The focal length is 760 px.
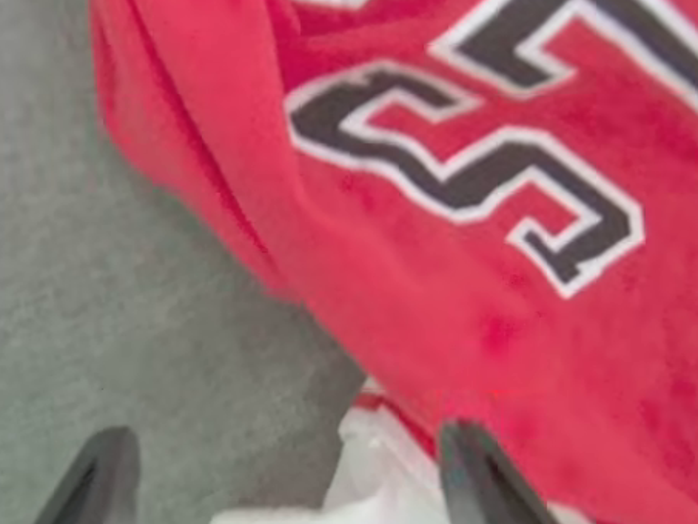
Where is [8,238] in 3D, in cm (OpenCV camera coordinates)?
(-6.6, -0.5, 14.4)

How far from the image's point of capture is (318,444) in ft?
0.49

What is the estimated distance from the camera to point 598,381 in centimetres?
14.4

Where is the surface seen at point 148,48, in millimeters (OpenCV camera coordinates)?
(-30, -32, 114)

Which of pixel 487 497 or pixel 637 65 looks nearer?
pixel 487 497

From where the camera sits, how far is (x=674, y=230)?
5.78 inches

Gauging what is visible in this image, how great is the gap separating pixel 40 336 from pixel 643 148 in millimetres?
118

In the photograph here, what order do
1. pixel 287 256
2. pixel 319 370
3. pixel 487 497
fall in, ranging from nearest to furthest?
pixel 487 497
pixel 287 256
pixel 319 370

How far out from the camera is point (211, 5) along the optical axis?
109mm

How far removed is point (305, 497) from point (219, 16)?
91 mm

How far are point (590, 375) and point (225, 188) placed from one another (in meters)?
0.08

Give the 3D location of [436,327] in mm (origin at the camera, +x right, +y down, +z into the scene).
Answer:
(15, 11, 129)

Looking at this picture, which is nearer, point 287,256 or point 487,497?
point 487,497

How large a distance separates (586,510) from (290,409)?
0.191ft

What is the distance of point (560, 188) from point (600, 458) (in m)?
0.05

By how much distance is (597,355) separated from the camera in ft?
0.47

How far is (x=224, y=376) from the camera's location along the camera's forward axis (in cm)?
14.8

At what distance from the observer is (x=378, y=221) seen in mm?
127

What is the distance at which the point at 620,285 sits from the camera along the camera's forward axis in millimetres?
146

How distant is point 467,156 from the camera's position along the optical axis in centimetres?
13.4

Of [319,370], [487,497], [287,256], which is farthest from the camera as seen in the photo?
[319,370]

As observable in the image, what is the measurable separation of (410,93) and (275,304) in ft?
0.16

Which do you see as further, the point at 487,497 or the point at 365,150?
the point at 365,150
